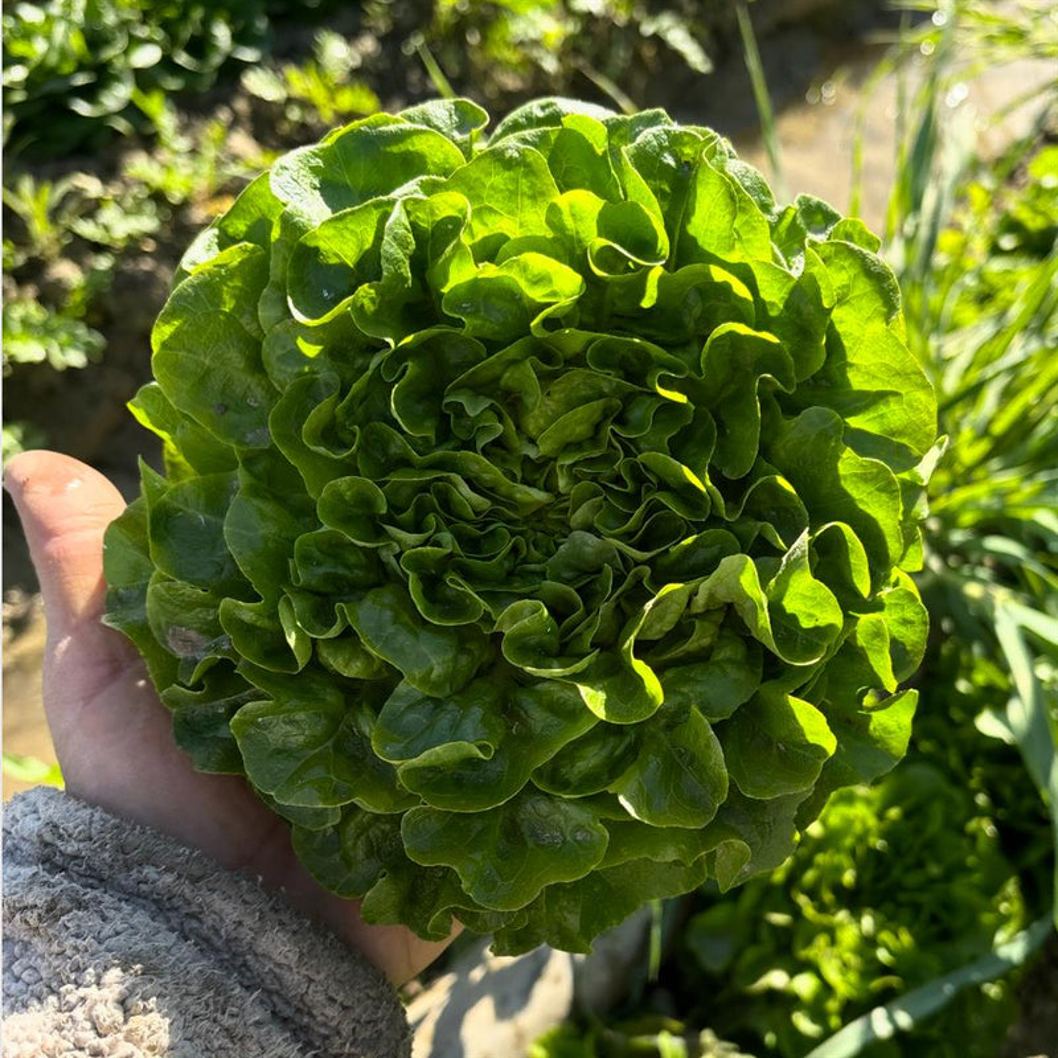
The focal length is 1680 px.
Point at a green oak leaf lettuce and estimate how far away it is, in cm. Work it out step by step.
Pixel: (529, 511)
Endpoints: (437, 107), (622, 914)
Apparent size = sqrt((622 - 437)^2 + (914 - 107)^2) = 828 px
True size: about 23.1 cm
Depth = focal length * true size / apparent size = 1680 * 23.1 / 828 = 46.9 cm
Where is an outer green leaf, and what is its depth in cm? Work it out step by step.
Pixel: (509, 845)
Endpoints: (406, 845), (605, 845)
Apparent size = 605 - 406 = 199 px
True size: about 5.6 cm
Depth = focal length * true size / apparent size = 1680 * 5.6 / 199 = 47.3 cm
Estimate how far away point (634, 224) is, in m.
0.457
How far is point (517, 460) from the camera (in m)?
0.467
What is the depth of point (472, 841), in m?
0.473
